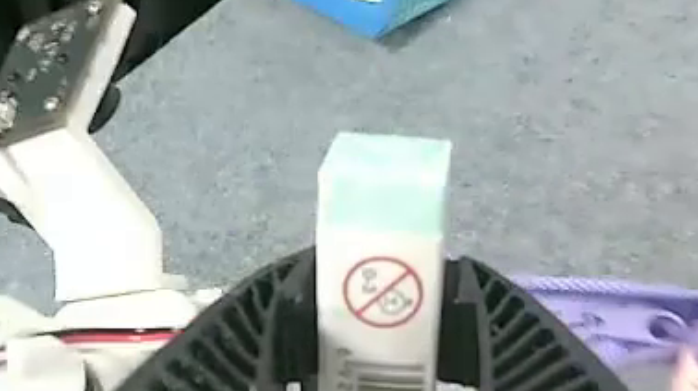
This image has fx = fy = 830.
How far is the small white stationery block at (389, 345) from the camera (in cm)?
12.4
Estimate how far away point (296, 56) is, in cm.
66.3
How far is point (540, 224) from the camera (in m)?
0.480
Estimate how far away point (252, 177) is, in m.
0.577
